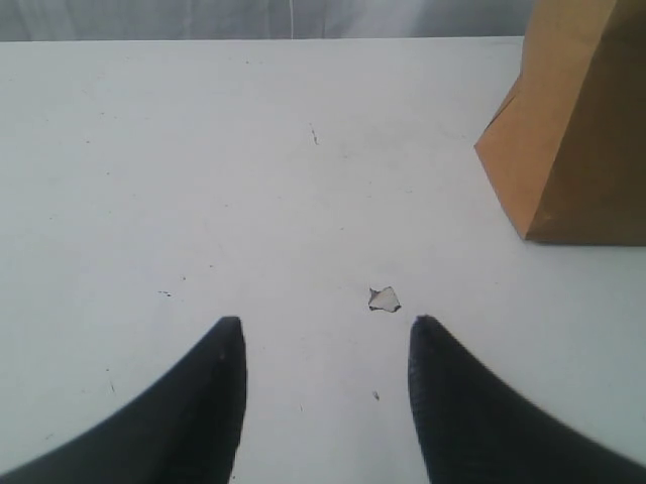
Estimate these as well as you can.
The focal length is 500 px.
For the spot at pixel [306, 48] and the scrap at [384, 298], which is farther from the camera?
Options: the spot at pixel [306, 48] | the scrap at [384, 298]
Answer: the spot at pixel [306, 48]
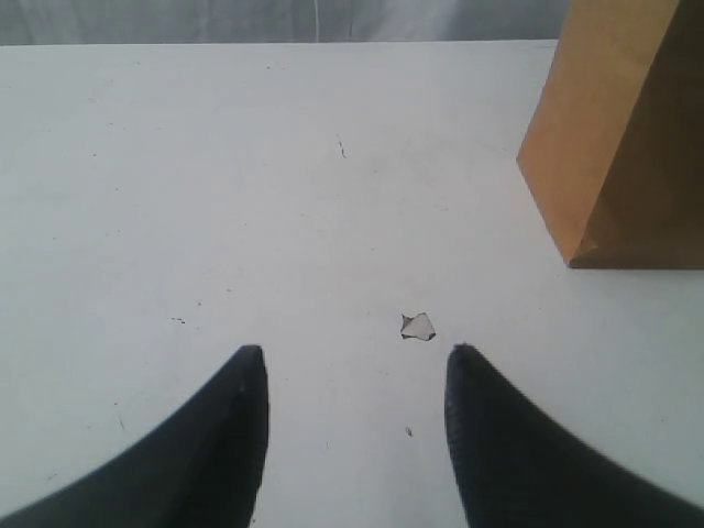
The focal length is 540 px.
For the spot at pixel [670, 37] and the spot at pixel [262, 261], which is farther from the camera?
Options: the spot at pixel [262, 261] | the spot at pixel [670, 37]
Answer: the spot at pixel [262, 261]
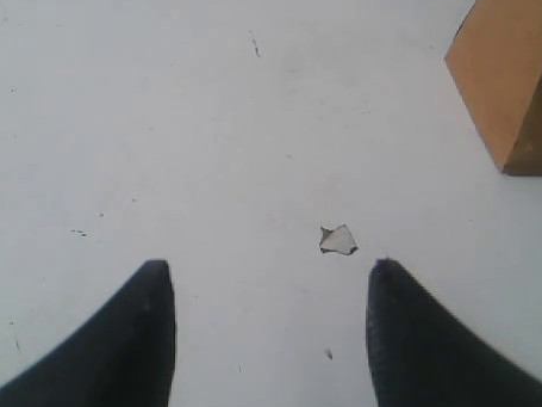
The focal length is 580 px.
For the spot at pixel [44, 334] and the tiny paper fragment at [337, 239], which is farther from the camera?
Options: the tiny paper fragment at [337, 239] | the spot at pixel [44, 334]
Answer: the tiny paper fragment at [337, 239]
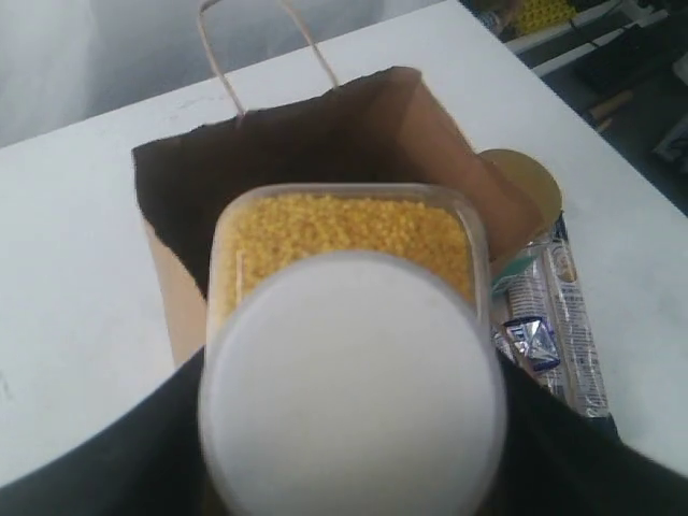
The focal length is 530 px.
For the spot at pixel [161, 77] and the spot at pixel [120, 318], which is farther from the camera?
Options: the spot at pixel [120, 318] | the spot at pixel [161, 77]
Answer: the spot at pixel [161, 77]
